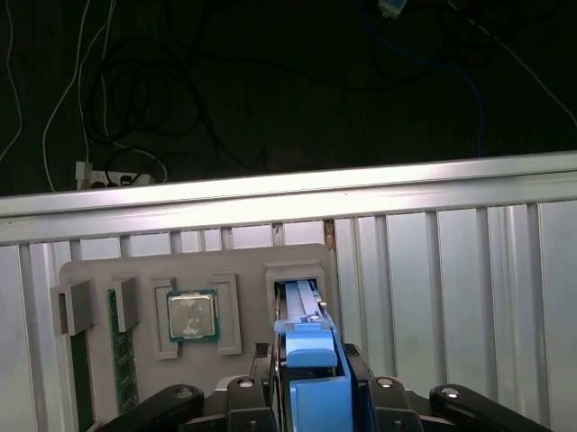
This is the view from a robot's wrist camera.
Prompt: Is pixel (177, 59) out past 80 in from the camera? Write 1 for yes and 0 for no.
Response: 0

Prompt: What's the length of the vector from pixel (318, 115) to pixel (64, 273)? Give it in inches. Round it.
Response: 38 in

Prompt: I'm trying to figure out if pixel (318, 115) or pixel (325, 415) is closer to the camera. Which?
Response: pixel (325, 415)

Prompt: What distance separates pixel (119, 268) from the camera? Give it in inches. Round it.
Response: 11 in

